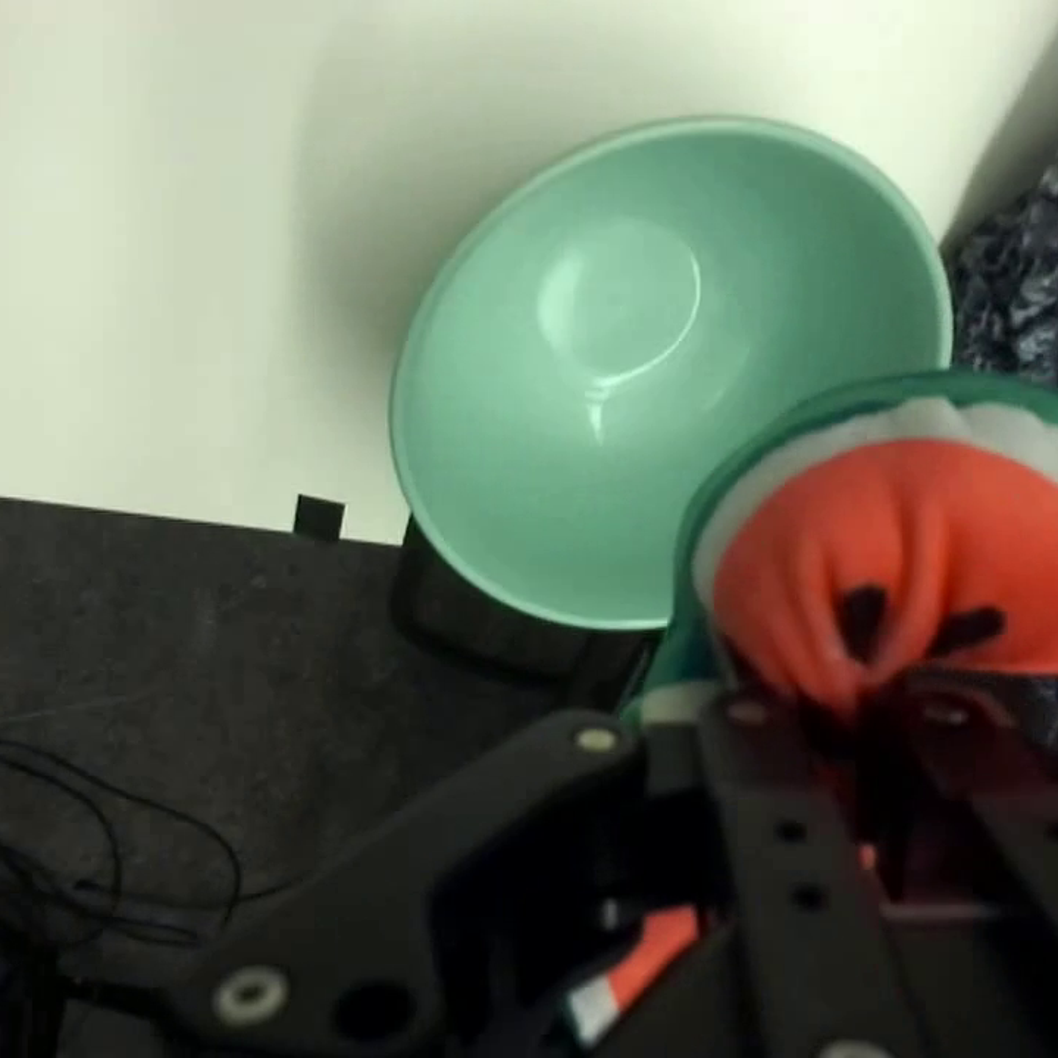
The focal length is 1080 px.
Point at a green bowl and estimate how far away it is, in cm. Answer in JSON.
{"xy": [700, 276], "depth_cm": 37.4}
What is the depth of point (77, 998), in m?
1.689
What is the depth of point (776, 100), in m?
0.360
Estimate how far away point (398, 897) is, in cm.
9.6
